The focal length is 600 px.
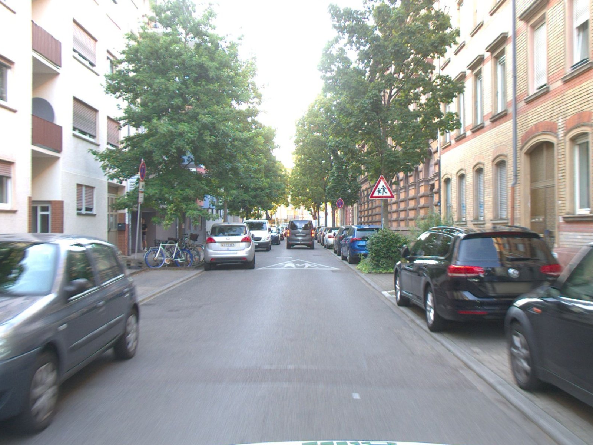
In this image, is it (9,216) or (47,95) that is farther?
(47,95)

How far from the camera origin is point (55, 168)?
2093 centimetres

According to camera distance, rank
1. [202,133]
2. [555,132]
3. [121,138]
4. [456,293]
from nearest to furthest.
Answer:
[456,293], [555,132], [202,133], [121,138]

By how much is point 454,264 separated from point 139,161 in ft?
52.6

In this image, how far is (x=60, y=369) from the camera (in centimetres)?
489

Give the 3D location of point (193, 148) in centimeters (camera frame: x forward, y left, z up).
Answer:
(2069, 354, 242)

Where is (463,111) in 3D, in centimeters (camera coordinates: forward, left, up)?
(2518, -709, 450)

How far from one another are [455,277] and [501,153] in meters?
13.0

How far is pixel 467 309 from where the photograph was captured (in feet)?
25.2

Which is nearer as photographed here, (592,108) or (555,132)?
(592,108)

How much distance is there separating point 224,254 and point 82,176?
6536 millimetres

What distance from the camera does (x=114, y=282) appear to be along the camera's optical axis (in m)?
6.50

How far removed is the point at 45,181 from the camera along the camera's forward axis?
20923 mm

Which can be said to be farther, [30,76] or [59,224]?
[59,224]

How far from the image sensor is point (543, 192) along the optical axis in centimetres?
1685

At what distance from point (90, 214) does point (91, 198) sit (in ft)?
1.93

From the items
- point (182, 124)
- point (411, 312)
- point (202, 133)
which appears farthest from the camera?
point (182, 124)

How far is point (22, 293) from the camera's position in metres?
5.06

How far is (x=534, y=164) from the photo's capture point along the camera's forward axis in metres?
17.3

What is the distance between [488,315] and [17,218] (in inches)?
579

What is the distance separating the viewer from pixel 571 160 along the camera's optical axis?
1472 centimetres

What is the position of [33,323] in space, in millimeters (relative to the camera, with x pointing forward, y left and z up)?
(4458, 1926, -707)

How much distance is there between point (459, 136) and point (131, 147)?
44.4 ft
